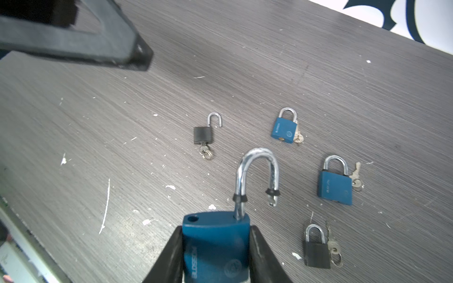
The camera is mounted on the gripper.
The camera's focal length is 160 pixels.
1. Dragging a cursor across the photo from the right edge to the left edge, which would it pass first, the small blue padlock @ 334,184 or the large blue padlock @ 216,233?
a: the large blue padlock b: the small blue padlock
b: the small blue padlock
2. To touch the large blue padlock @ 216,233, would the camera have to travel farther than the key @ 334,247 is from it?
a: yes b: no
b: no
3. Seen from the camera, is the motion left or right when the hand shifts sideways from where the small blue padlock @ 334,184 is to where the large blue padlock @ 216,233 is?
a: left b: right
a: left
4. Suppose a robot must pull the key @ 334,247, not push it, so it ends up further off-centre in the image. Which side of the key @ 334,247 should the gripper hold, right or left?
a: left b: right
b: right
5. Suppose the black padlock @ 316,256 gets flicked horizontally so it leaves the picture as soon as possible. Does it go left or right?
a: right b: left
a: right
